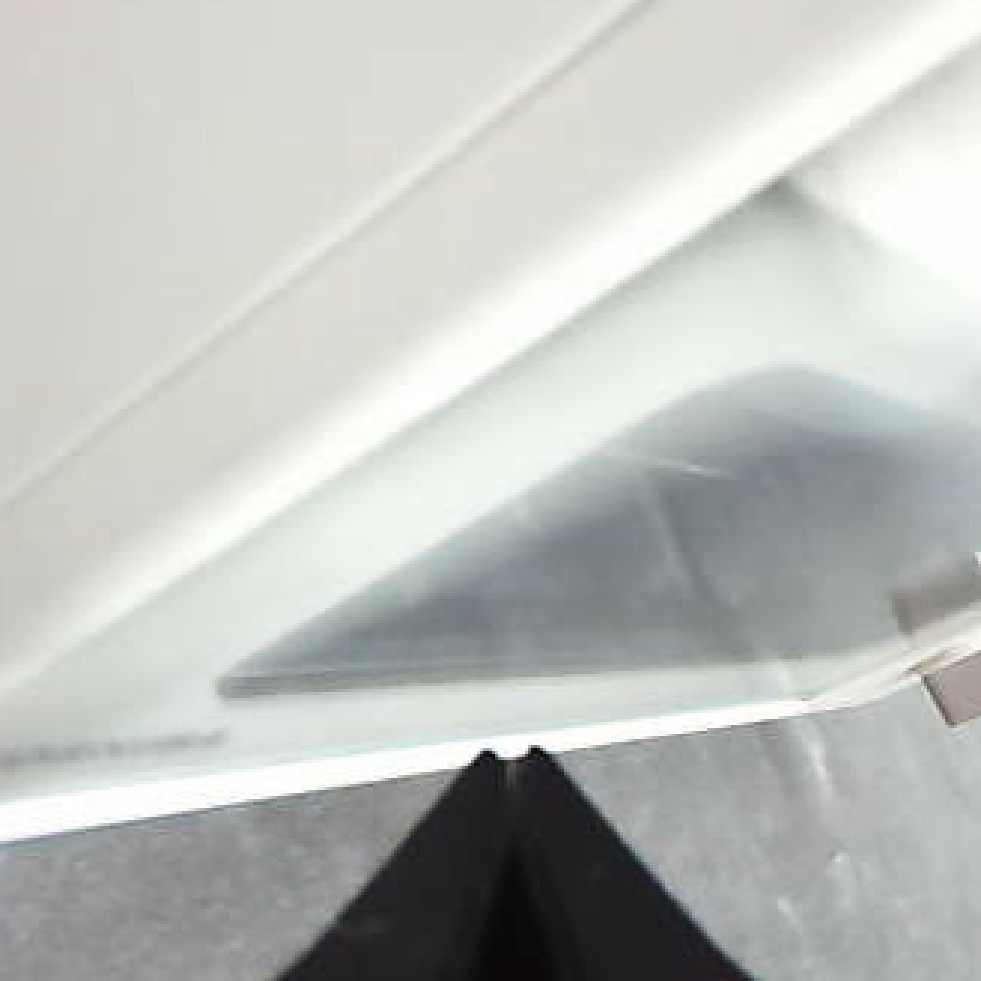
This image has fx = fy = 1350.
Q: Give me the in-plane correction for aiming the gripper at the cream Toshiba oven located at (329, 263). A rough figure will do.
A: Shift it 1 in left and 2 in up.
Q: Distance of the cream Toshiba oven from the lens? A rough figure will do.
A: Somewhere near 4 in.
